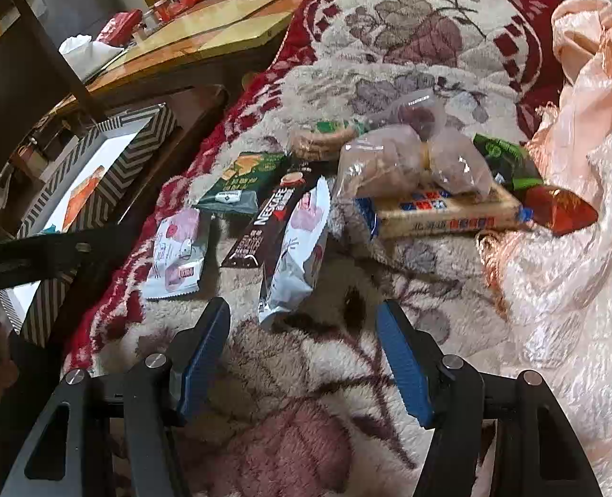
Input: Could you estimate how far pixel (373, 69) is from the camera, in cm? Number only.
Output: 29.9
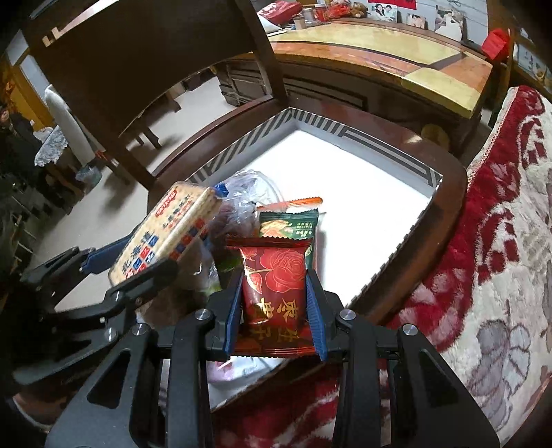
Input: Could you estimate how far pixel (122, 90) is from the camera, in cm? Number only.
Output: 22.0
